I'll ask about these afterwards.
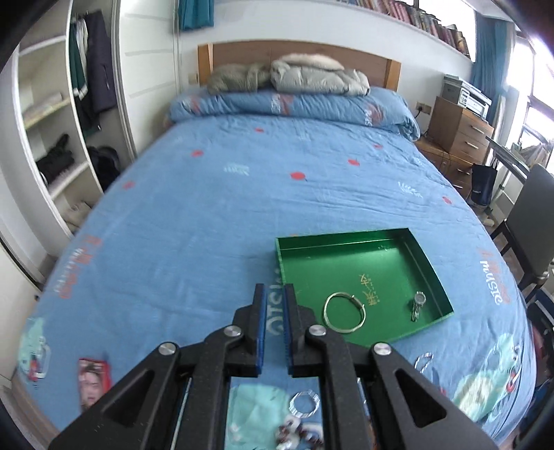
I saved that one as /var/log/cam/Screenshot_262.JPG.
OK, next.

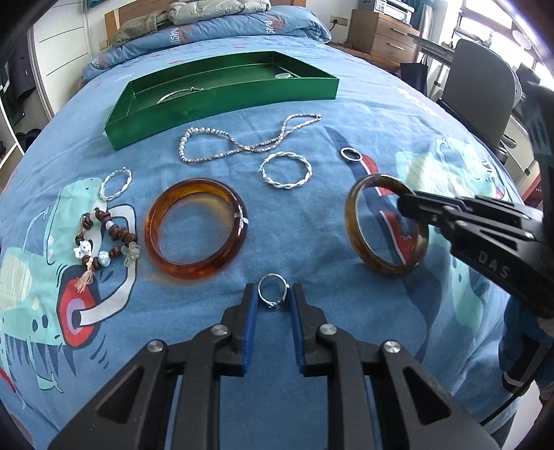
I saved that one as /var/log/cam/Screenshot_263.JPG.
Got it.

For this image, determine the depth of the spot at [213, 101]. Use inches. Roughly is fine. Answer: 8
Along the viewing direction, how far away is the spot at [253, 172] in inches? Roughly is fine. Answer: 6
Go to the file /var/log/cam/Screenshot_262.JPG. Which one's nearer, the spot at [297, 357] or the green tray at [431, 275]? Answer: spot at [297, 357]
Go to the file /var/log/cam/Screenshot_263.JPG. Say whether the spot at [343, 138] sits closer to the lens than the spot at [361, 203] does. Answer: no
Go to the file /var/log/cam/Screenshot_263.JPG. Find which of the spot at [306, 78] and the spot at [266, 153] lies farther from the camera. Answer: spot at [306, 78]
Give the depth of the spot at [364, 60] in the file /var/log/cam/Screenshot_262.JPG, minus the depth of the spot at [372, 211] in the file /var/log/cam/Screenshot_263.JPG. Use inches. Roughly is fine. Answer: 37
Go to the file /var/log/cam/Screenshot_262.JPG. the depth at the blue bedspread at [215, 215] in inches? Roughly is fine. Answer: 18
